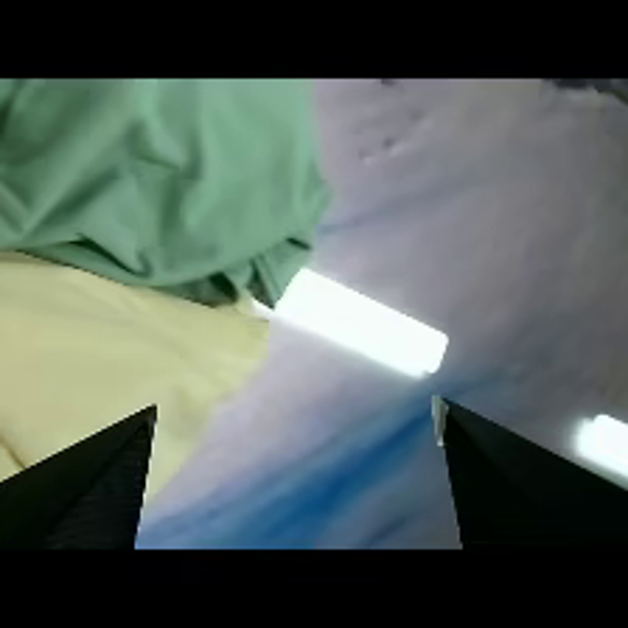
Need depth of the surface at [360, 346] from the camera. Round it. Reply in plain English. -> Somewhere near 44 centimetres.
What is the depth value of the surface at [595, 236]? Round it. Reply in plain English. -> Approximately 52 centimetres.
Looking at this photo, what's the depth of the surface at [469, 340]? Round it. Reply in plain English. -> Maybe 47 centimetres.
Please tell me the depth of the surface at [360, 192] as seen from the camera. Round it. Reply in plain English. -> 43 centimetres.
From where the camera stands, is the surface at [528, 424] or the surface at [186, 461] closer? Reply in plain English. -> The surface at [186, 461], it seems.
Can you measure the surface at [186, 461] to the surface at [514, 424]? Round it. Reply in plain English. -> 24 centimetres or so.
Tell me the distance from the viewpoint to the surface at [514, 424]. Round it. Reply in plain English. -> Close to 49 centimetres.
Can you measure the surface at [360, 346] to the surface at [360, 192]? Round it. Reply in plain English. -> They're about 10 centimetres apart.
